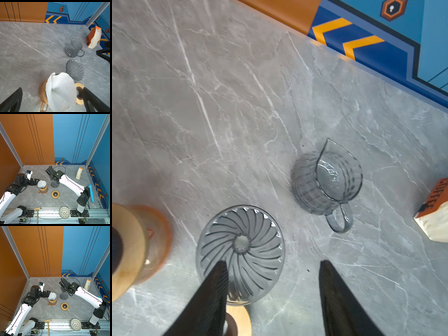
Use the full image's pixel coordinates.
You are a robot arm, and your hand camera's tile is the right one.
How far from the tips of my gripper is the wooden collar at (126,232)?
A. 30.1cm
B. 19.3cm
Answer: B
